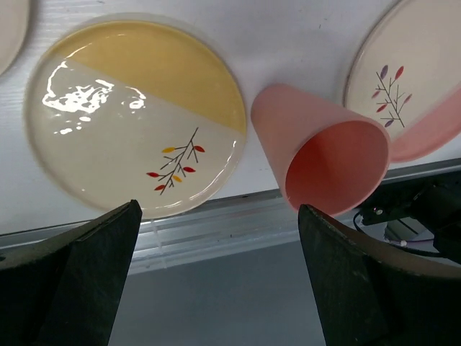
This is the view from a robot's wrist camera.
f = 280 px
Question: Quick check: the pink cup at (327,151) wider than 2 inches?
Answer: Yes.

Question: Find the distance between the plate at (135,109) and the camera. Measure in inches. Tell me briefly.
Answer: 10.7 inches, roughly.

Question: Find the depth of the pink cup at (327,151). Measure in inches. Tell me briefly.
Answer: The pink cup at (327,151) sits about 10.4 inches away.

